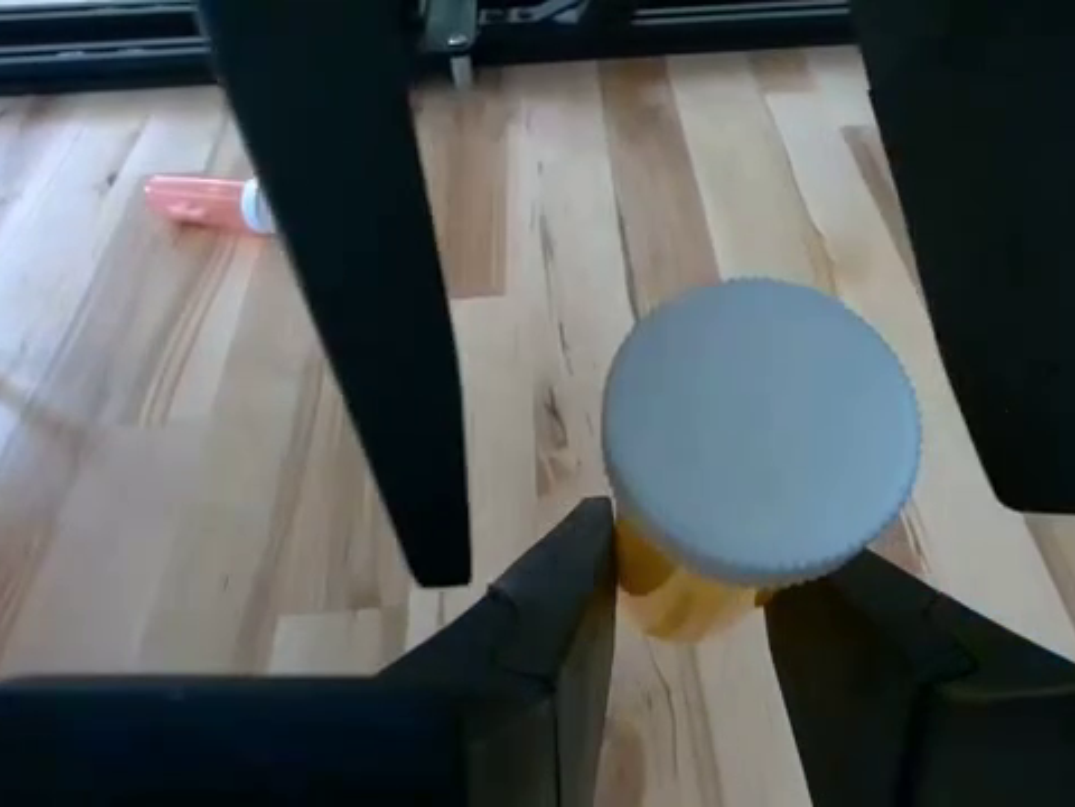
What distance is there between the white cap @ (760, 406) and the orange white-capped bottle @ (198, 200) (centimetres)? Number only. 38.3
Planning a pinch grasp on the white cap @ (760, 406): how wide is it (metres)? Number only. 0.028
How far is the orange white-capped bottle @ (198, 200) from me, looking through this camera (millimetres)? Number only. 356
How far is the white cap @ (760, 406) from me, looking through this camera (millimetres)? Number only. 65
